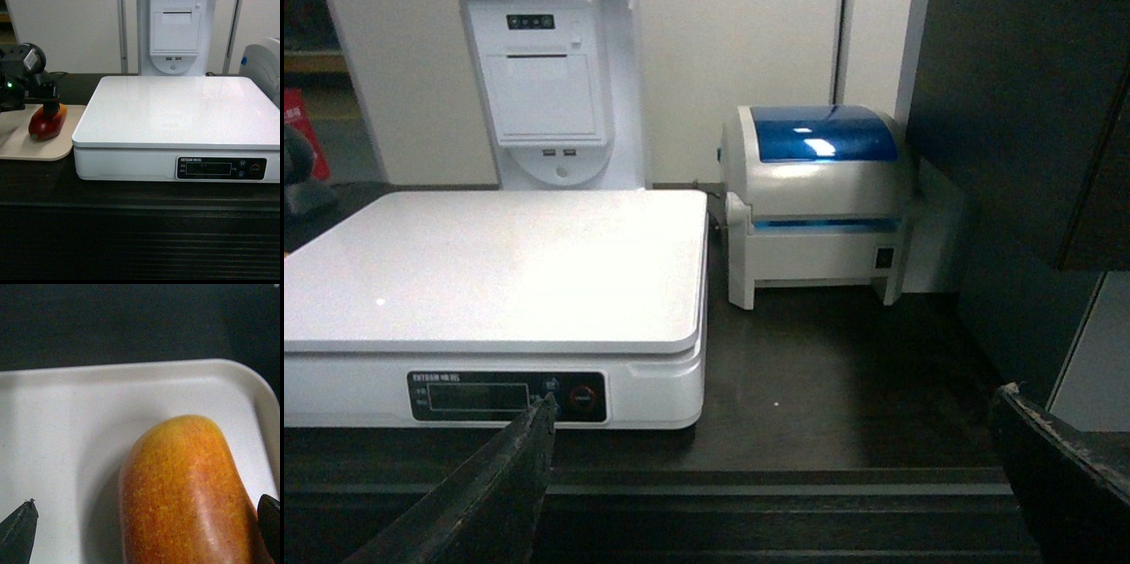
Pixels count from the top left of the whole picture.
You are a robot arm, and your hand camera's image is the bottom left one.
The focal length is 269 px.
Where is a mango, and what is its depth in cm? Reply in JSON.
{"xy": [188, 512], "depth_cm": 9.2}
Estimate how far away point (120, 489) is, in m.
0.111
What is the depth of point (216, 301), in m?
0.199
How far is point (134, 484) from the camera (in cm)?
10.3
